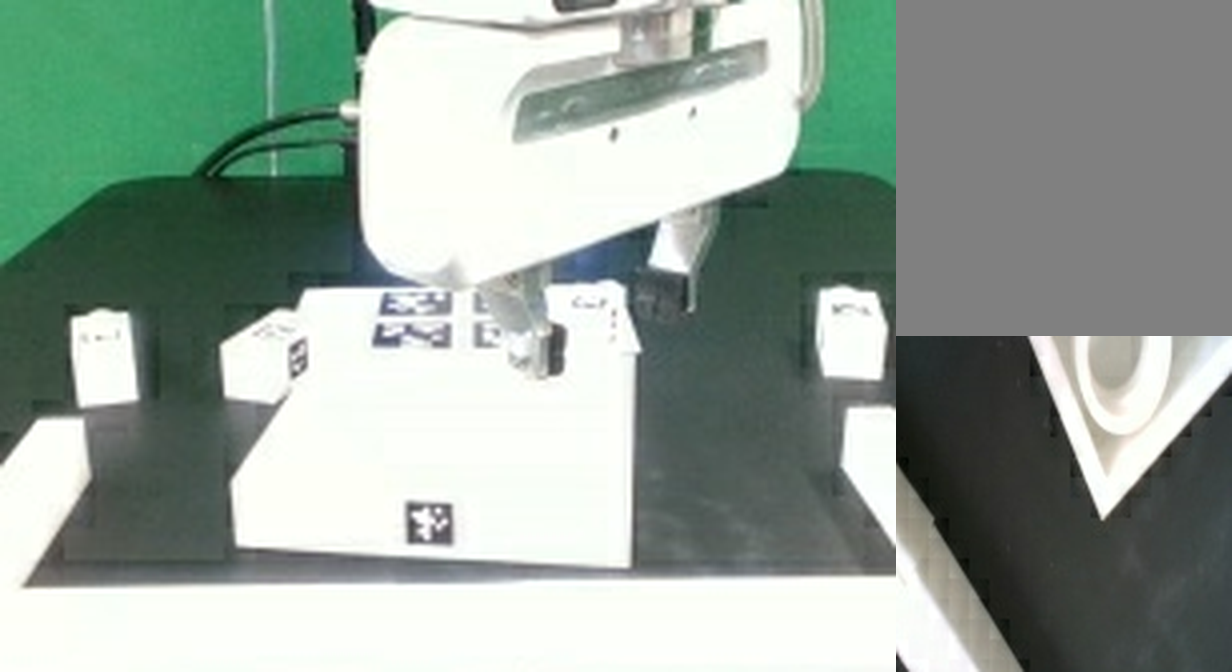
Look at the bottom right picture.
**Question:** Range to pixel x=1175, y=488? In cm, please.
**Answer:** 17.6cm from the camera.

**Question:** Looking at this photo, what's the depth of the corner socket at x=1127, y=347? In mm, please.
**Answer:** I'd say 163mm.

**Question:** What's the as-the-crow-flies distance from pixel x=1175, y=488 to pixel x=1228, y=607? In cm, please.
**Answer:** The distance is about 4.2cm.

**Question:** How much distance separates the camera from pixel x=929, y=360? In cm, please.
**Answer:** Pixel x=929, y=360 sits about 16.1cm away.

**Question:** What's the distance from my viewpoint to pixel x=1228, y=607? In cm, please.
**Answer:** 18.8cm from the camera.

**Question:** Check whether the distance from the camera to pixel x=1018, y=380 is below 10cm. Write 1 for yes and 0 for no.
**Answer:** 0

